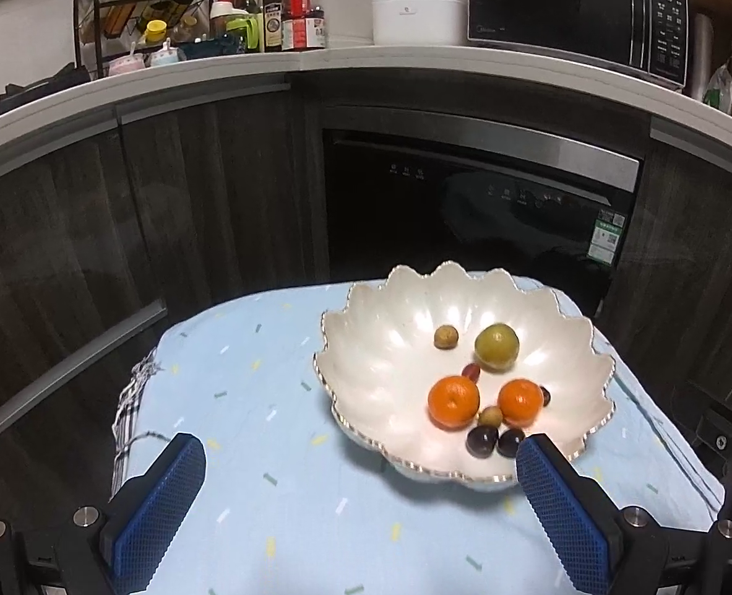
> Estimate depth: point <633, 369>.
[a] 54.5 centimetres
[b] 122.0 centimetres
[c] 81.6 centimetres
[a] 54.5 centimetres
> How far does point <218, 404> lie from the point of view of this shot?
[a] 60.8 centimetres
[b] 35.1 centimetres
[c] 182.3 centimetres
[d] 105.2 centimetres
[b] 35.1 centimetres
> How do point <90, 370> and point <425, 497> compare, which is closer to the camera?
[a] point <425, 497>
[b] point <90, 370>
[a] point <425, 497>
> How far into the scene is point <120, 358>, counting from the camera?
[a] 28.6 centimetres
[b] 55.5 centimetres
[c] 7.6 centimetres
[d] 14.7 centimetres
[b] 55.5 centimetres
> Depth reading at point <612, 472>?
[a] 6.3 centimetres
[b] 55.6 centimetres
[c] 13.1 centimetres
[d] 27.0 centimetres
[d] 27.0 centimetres
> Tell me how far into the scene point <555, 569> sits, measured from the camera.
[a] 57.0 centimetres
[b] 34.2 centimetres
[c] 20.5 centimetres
[c] 20.5 centimetres
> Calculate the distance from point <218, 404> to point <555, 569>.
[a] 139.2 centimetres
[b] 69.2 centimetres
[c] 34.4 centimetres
[c] 34.4 centimetres
